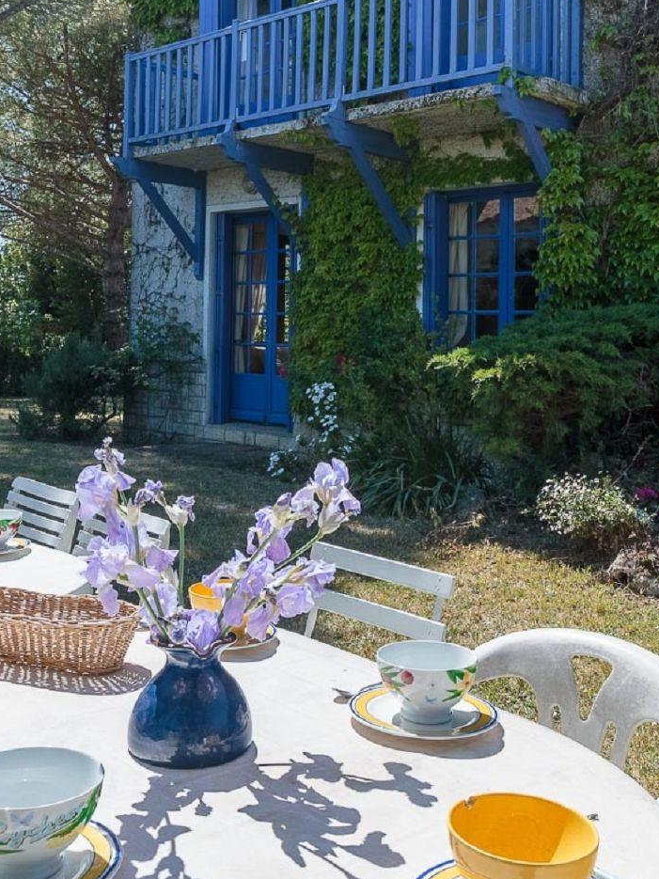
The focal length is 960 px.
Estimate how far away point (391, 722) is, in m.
1.547
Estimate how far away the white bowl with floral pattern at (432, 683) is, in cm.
152.0
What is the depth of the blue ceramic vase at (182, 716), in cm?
140.3
